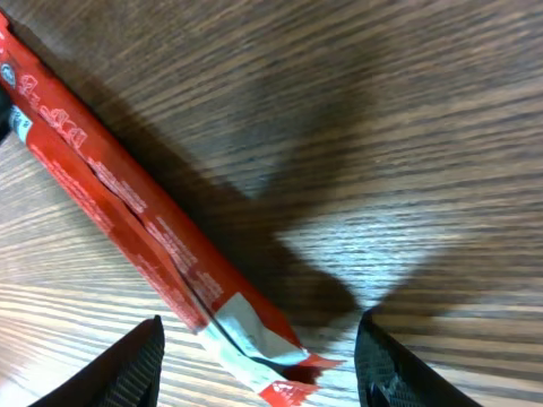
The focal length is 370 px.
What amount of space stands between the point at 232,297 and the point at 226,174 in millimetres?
32

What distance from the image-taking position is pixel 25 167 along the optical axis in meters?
0.146

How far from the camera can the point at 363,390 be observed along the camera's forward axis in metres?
0.088

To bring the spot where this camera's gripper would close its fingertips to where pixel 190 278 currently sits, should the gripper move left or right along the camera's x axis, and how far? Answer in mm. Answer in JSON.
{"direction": "left", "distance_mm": 18}

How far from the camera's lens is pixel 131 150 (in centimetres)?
10.9

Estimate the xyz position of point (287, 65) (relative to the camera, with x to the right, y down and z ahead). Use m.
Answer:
(0.003, -0.028, 0.075)

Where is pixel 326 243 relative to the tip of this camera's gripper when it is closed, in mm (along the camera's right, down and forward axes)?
(16, -25, -5)

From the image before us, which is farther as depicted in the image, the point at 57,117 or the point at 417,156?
the point at 57,117

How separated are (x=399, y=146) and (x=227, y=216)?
0.050 meters

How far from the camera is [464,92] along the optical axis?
0.204 feet

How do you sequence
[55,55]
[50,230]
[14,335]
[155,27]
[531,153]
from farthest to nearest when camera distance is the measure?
[14,335] → [50,230] → [55,55] → [155,27] → [531,153]

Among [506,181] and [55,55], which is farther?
[55,55]

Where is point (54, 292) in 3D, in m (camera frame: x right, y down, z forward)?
(-0.114, 0.047, 0.188)

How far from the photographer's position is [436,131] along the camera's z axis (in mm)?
67

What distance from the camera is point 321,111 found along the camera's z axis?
7.6cm

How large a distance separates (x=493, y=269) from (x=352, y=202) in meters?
0.030

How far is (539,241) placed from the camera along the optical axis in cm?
6.7

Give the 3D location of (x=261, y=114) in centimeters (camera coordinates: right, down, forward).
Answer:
(-0.2, -2.0, 8.3)

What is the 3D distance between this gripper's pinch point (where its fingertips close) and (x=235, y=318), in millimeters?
8

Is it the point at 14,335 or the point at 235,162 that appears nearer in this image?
the point at 235,162

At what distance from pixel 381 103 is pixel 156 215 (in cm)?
6.2

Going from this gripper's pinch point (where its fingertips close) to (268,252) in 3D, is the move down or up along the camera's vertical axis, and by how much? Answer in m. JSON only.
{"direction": "up", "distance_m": 0.021}

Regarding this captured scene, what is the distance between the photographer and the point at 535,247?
0.068 metres

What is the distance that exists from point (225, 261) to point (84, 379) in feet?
0.147

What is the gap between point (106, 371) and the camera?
6.4 cm

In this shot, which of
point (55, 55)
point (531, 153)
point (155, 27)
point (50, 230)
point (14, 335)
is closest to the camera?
point (531, 153)

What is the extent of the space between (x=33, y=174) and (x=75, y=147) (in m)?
0.059
